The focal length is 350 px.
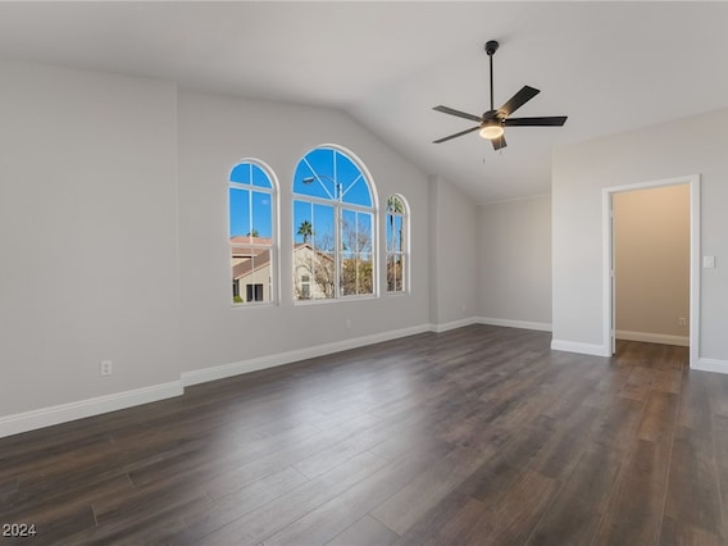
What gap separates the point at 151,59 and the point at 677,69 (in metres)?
4.94

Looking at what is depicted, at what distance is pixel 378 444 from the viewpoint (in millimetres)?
2459

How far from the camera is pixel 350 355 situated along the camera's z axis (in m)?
4.90

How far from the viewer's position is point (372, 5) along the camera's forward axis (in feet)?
9.03

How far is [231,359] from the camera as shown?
162 inches

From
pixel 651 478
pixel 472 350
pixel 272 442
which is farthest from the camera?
pixel 472 350

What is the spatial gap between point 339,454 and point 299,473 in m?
0.31

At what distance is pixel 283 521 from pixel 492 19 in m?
3.98

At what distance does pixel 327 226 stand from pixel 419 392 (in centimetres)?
288

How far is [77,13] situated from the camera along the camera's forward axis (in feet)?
7.96

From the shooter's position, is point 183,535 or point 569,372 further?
point 569,372

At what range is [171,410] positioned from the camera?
3.14 m

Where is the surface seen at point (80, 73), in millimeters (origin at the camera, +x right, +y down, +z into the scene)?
(-2468, -1737, 3087)

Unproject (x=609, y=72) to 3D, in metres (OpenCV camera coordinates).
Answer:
(2.53, -2.07, 3.48)

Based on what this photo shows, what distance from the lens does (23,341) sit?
2.86 m

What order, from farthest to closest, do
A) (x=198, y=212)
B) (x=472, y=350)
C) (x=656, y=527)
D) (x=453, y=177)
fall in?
(x=453, y=177) → (x=472, y=350) → (x=198, y=212) → (x=656, y=527)

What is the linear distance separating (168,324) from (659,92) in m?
5.71

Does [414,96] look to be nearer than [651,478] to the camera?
No

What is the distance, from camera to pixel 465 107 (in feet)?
14.3

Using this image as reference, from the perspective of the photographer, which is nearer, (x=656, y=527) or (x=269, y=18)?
(x=656, y=527)

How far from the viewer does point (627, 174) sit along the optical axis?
4387 mm

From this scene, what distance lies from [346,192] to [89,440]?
4228 mm

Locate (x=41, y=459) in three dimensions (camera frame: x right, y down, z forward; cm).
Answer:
(-218, 127, 241)
